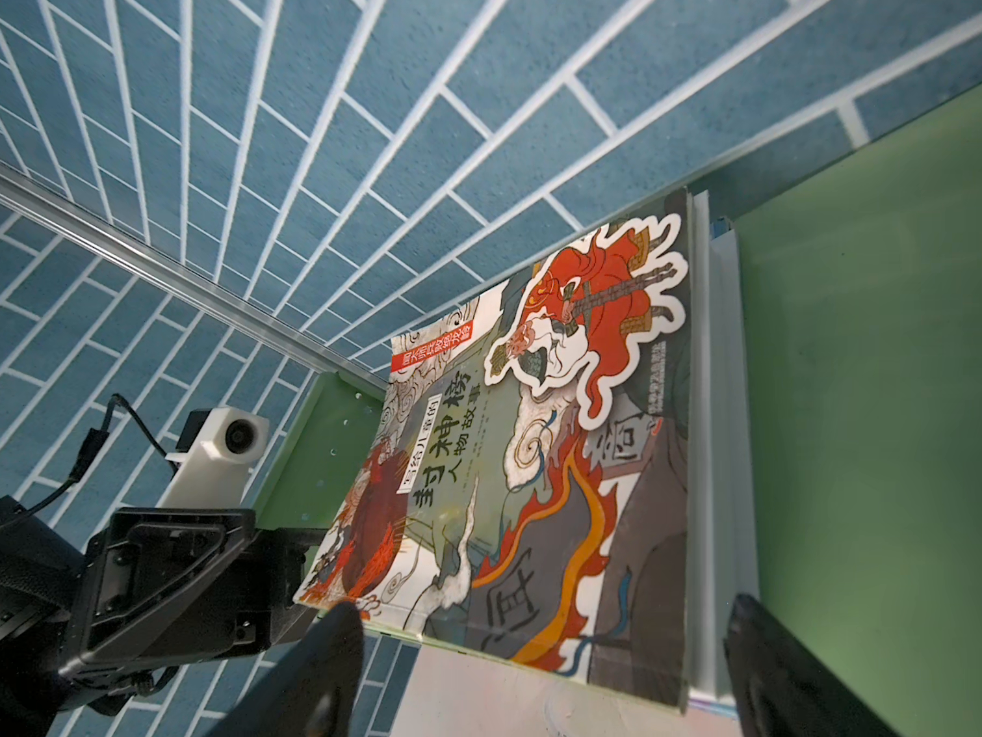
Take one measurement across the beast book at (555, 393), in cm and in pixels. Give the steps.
Physical size ≈ 17.6 cm
Endpoints: (488, 655), (598, 228)
Size in the image = √((598 - 488)² + (655 - 228)²) = 441 px
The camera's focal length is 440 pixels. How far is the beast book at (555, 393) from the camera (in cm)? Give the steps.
Depth = focal length × physical size / size in the image = 440 × 17.6 / 441 = 17.6 cm
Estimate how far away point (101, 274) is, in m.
0.571
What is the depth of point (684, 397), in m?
0.142
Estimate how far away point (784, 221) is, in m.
0.204
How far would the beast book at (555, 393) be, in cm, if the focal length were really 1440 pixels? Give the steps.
Depth = focal length × physical size / size in the image = 1440 × 17.6 / 441 = 57.5 cm
